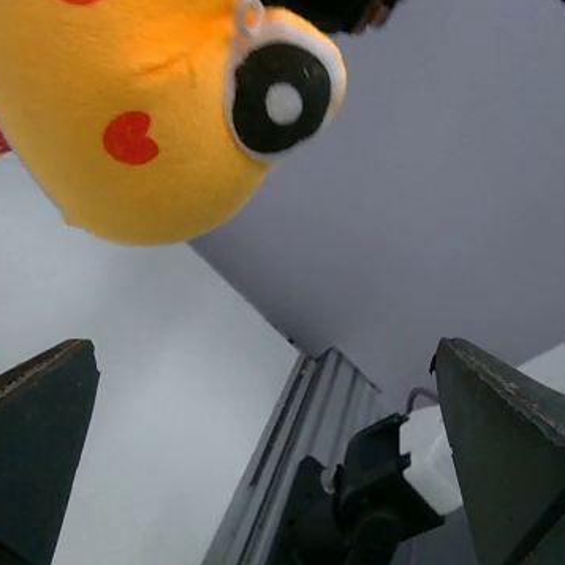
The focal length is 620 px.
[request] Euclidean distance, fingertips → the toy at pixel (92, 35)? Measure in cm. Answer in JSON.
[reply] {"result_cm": 8.2}
